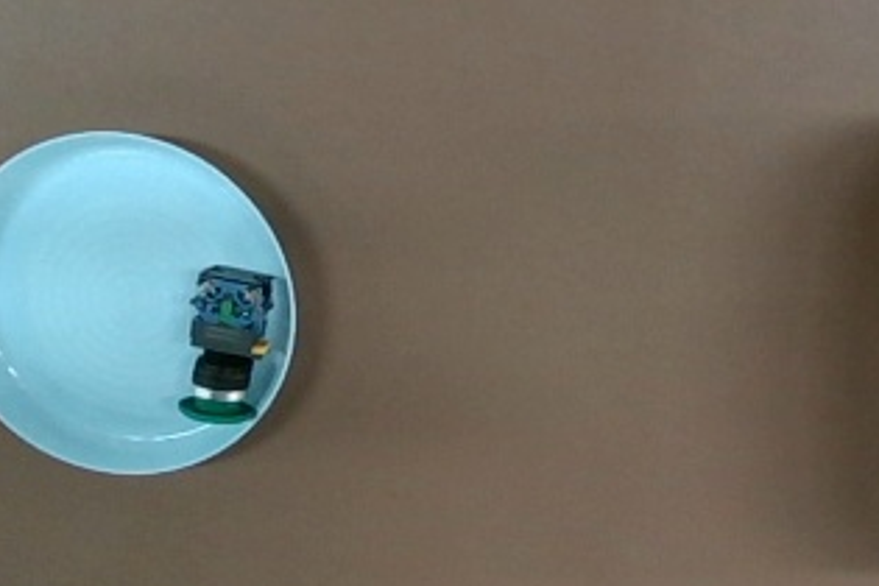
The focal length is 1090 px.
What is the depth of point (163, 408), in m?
0.591
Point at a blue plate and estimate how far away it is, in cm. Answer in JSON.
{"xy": [82, 244], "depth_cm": 57.3}
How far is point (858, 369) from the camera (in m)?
0.591
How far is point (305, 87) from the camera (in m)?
0.559
